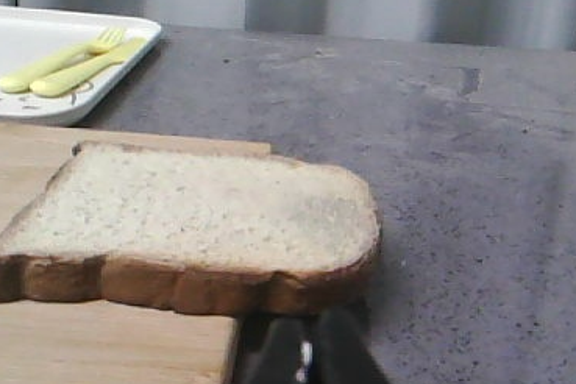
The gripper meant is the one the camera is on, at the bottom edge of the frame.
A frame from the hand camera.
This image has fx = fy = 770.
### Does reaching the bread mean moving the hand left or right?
left

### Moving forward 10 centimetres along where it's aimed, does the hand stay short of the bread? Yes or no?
Yes.

